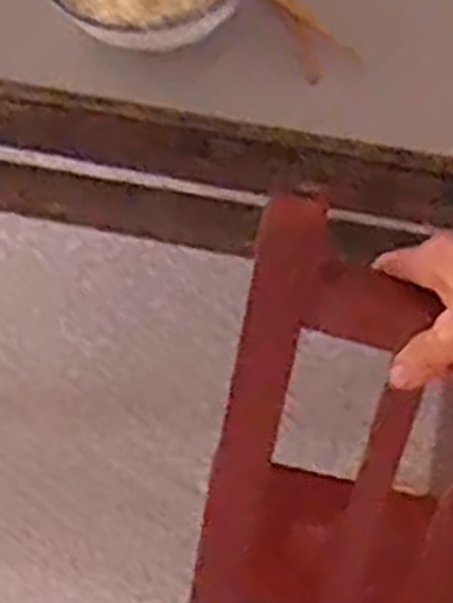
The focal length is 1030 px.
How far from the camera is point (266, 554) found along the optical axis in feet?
2.086

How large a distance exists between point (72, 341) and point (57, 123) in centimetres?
66.5

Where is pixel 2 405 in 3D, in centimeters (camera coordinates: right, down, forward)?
(-30.6, 14.4, 143.7)

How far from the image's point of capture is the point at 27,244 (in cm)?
156.7

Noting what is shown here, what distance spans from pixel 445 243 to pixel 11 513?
97.5 centimetres

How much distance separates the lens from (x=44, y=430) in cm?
141.1

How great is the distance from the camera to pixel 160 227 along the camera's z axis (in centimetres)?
97.2

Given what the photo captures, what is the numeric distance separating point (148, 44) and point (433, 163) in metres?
0.233

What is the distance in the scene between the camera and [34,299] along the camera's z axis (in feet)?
5.007

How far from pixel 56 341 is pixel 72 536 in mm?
300

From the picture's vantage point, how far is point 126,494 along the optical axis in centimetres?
134.3

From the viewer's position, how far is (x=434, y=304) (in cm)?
51.0

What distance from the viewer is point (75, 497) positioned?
1.348 metres

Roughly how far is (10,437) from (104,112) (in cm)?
70.1

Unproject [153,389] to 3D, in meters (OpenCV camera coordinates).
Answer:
(-0.099, 0.122, 1.424)

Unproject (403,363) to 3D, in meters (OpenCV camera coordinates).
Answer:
(0.091, 0.032, 0.522)

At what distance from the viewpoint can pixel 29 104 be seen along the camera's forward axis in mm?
847

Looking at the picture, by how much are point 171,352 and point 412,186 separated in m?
0.701
